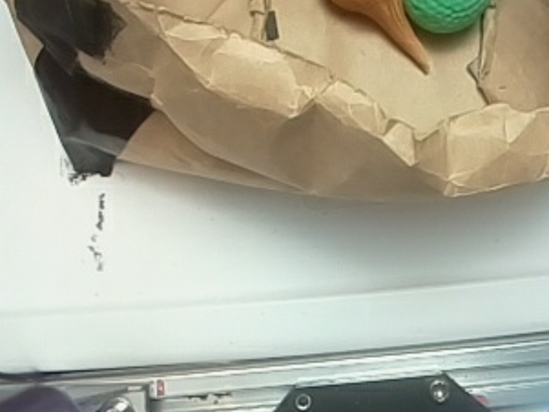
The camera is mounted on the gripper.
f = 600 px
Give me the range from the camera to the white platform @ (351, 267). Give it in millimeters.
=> 275 millimeters
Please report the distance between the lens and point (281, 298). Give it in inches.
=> 10.9 inches
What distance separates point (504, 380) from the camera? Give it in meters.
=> 0.268 meters
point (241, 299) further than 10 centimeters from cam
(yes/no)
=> yes
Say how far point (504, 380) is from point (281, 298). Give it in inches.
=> 4.3 inches
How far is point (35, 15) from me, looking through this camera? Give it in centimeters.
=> 19.8 centimeters
